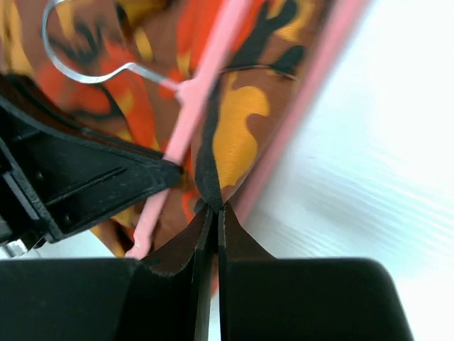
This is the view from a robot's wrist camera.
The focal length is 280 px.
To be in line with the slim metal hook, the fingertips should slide 3.1 inches left.
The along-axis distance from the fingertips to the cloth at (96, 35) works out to 7.4 inches.
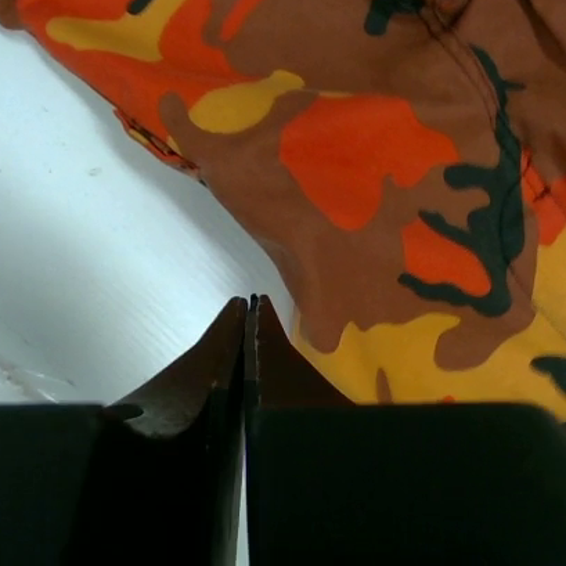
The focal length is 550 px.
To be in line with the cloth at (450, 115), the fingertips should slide 3.9 inches right.
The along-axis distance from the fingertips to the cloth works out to 5.8 inches.
